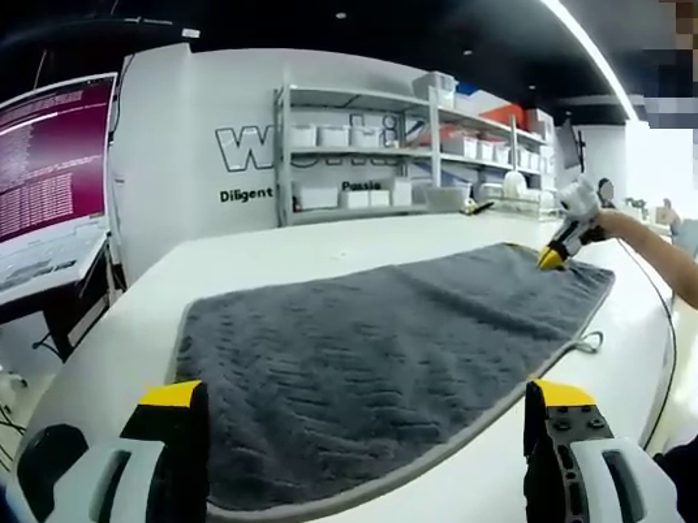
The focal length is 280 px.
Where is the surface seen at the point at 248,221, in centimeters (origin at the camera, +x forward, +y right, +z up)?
(258.3, -99.8, 39.2)

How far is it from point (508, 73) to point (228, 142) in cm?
397.0

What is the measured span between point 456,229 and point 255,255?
0.65m

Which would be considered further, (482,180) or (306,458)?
(482,180)

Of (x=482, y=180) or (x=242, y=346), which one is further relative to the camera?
(x=482, y=180)

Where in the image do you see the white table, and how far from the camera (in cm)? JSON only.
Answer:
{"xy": [281, 255], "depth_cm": 62.6}

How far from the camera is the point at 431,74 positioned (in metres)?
2.47

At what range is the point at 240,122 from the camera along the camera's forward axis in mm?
2332

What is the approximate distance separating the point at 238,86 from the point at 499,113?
406.8cm

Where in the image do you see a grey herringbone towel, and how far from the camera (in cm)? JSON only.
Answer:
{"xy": [371, 345], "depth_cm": 24.1}

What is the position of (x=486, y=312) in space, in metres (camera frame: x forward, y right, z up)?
(0.284, 0.156, -0.059)

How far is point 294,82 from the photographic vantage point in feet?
8.06

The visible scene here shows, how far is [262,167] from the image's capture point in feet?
8.30

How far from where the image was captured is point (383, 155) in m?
2.94

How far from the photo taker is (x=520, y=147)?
138.00 inches

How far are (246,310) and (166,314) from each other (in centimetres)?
13.9

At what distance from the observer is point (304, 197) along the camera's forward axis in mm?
2456

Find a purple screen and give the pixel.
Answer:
(29, 171)

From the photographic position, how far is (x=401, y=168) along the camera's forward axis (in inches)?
123.25

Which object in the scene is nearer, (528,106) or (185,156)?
(185,156)
